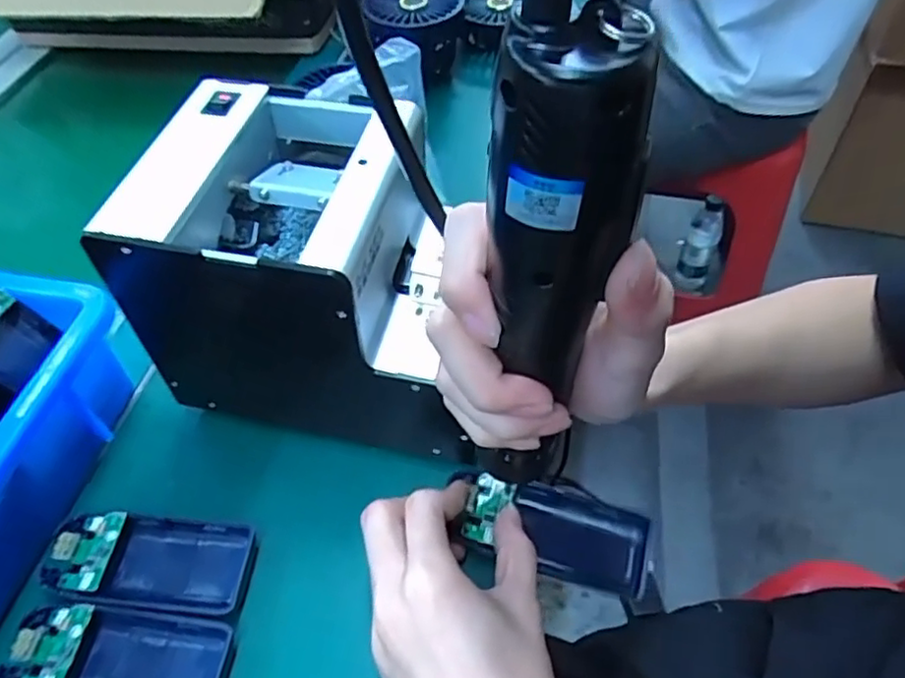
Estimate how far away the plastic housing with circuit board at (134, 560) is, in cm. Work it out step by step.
Edges: (48, 549), (251, 576)
True size ~ 10.3 cm
Apparent size = sqrt((251 - 48)**2 + (576 - 549)**2) = 205 px
Focal length ~ 650 px
Distance = focal length * true size / apparent size = 650 * 10.3 / 205 = 32.7 cm
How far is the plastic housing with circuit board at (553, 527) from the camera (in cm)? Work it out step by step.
Edges: (451, 480), (648, 540)
True size ~ 10.3 cm
Apparent size = sqrt((648 - 451)**2 + (540 - 480)**2) = 206 px
Distance = focal length * true size / apparent size = 650 * 10.3 / 206 = 32.5 cm
